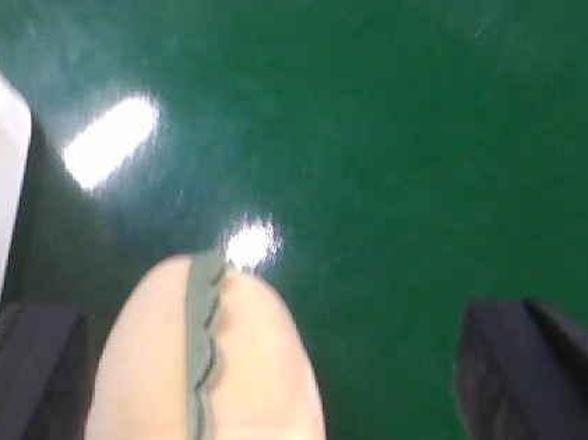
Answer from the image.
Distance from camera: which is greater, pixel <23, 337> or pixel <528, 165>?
pixel <528, 165>

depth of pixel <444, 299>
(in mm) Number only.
270

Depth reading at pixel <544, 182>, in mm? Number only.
285

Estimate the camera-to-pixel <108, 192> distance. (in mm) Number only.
294

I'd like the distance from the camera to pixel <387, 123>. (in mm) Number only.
300

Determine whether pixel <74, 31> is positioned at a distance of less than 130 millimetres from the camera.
nope

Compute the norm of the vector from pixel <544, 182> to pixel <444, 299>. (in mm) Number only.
66

